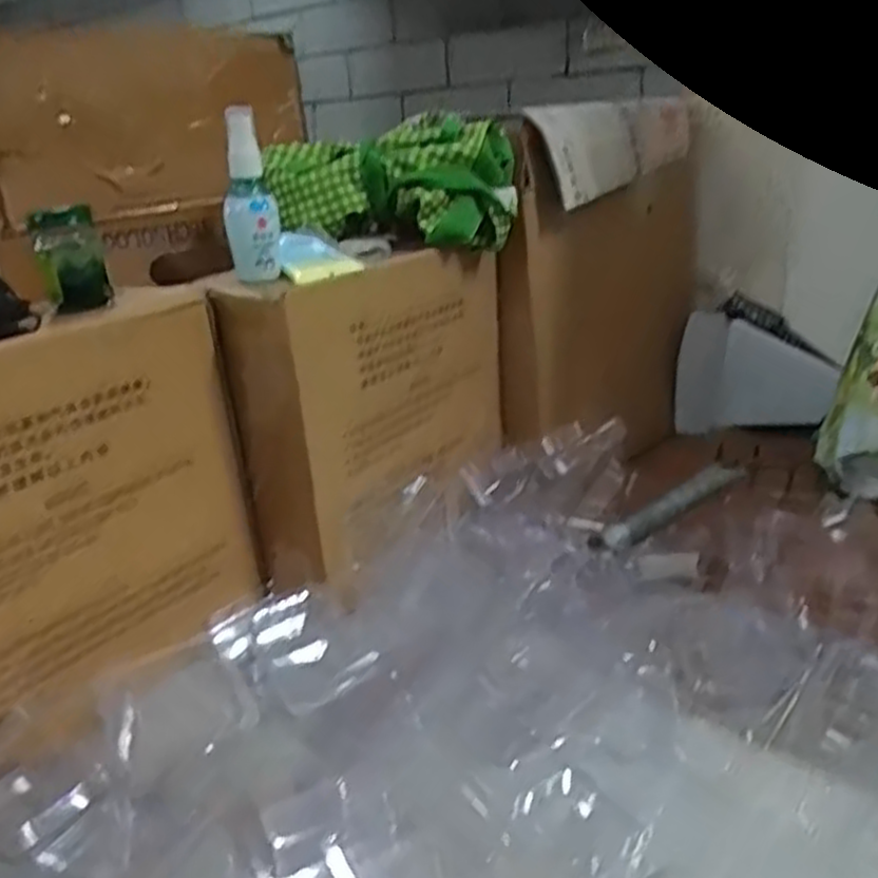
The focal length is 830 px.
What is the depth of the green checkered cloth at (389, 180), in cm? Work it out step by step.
Opposite edges: (263, 168), (515, 188)
Physical span ~ 21.7 cm
Apparent span = sqrt((515 - 263)**2 + (188 - 168)**2) = 253 px
Depth = focal length * physical span / apparent span = 830 * 21.7 / 253 = 71.2 cm
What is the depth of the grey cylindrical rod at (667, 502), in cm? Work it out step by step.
Opposite edges: (599, 548), (737, 466)
Physical span ~ 13.2 cm
Apparent span = sqrt((737 - 599)**2 + (548 - 466)**2) = 161 px
Depth = focal length * physical span / apparent span = 830 * 13.2 / 161 = 68.0 cm
